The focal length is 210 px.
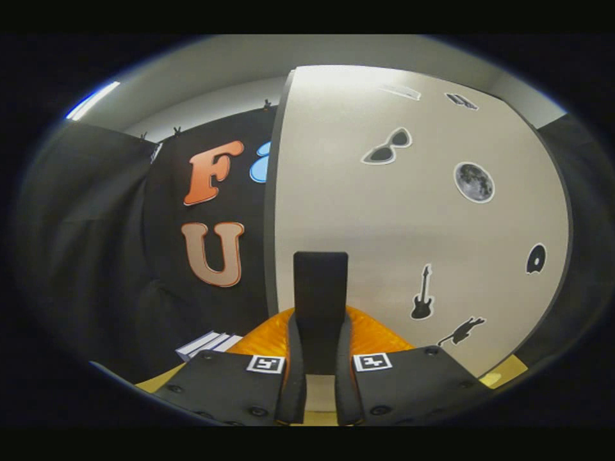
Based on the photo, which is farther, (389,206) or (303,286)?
(389,206)

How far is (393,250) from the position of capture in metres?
0.166

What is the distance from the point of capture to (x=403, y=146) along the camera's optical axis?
0.551ft

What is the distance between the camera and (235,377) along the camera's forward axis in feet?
0.194

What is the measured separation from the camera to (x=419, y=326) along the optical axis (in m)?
0.159

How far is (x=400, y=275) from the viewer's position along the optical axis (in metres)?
0.164

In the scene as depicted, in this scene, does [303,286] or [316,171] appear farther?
[316,171]

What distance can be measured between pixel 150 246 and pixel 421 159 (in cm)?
115.9

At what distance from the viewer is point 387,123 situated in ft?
0.564

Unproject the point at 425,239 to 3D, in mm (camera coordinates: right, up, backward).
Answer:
(102, -8, -162)

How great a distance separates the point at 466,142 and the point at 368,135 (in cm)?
10.9

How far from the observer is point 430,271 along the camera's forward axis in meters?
0.160

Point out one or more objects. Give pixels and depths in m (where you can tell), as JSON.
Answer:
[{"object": "black booth cloth", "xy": [96, 243]}, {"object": "black upright handle", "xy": [320, 282], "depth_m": 0.122}, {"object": "white cabinet door", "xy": [416, 224], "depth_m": 0.164}]

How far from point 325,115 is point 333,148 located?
49mm

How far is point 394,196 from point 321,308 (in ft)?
0.398

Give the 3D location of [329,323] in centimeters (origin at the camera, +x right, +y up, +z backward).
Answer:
(1.3, -6.8, -12.0)

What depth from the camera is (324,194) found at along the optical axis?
17.8 centimetres
